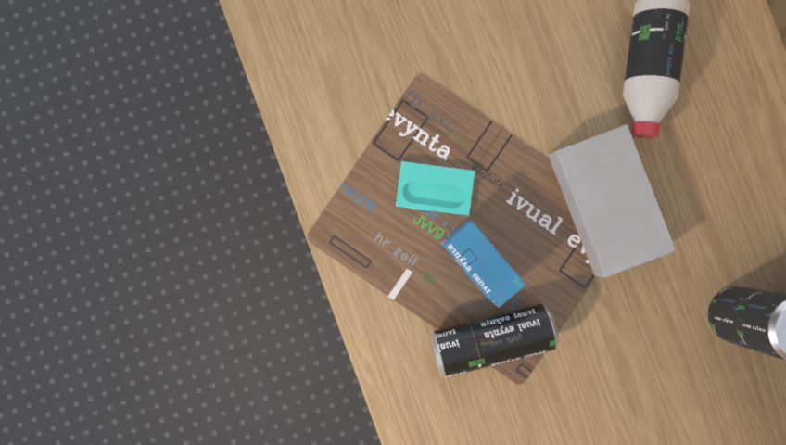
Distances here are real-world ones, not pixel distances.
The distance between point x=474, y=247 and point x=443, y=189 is 9.2 centimetres.
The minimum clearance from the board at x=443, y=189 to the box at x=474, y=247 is 0.8 centimetres.
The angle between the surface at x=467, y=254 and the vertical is 90 deg.
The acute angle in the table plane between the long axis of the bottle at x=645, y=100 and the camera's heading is 9 deg.
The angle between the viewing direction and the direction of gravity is 1 deg.
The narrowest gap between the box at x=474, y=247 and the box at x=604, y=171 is 8.8 centimetres.
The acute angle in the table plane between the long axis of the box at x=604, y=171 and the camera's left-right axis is 69 deg.
